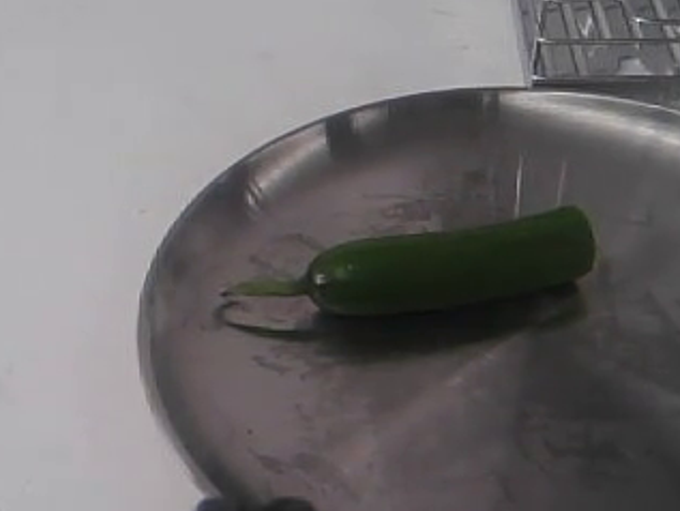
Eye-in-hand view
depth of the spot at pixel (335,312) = 14.2 inches
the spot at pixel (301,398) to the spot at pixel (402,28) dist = 10.4 inches
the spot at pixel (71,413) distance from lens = 12.8 inches
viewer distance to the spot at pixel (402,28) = 21.3 inches
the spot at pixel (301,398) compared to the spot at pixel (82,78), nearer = the spot at pixel (301,398)
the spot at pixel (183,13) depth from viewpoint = 22.2 inches
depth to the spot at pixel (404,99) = 17.6 inches
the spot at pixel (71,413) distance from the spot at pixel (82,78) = 9.1 inches
